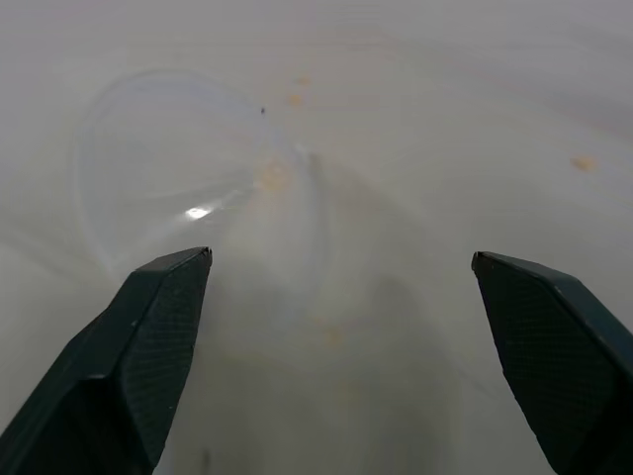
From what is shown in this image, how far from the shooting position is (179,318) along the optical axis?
7.8 cm

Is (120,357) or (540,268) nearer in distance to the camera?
(120,357)

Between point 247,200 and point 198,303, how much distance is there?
63 millimetres

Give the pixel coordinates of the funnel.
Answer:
(172, 172)

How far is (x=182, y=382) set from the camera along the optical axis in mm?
79

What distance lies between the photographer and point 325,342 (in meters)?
0.114

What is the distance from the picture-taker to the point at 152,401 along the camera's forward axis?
6.6 centimetres

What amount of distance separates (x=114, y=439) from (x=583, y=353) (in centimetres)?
7.6

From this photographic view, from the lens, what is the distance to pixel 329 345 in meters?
0.113

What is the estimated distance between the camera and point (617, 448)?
5.8cm

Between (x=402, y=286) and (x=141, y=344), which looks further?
(x=402, y=286)

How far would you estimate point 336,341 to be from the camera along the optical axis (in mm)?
114

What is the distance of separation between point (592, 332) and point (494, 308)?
31mm

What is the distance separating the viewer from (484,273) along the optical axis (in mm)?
99

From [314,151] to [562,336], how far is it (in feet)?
0.371

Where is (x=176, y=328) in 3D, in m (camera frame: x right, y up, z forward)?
(-0.027, -0.017, 0.076)

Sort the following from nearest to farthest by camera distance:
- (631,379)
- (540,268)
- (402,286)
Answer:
(631,379)
(540,268)
(402,286)

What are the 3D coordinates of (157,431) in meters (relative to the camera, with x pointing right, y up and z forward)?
(-0.027, -0.034, 0.068)
